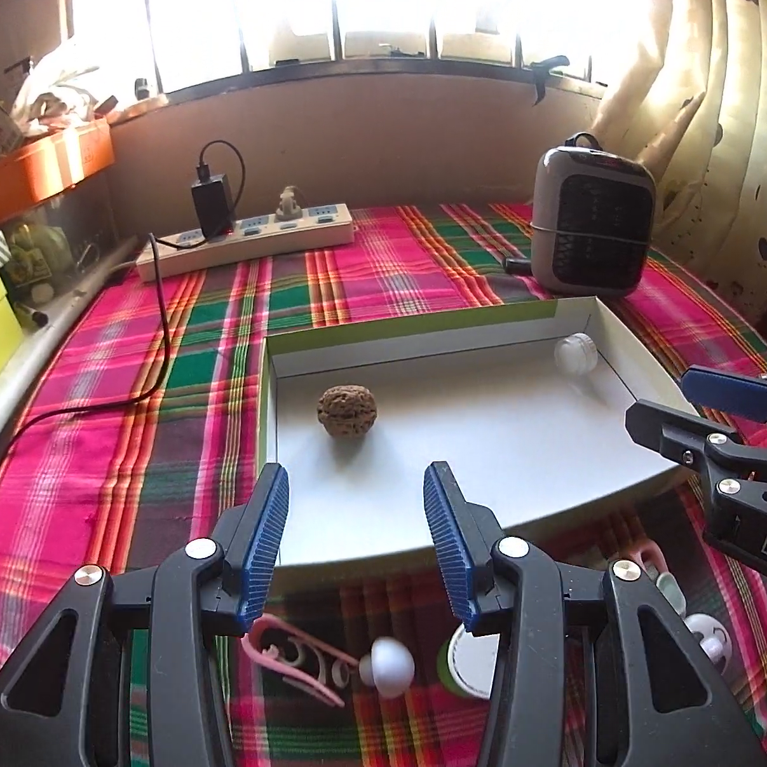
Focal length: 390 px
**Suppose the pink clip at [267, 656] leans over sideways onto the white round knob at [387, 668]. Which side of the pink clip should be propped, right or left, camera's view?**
Right.

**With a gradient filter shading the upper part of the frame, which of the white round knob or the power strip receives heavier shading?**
The power strip.

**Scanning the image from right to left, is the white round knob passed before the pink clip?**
Yes.

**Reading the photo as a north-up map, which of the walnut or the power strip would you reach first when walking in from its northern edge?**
The power strip.

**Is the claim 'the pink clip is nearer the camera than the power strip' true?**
Yes.

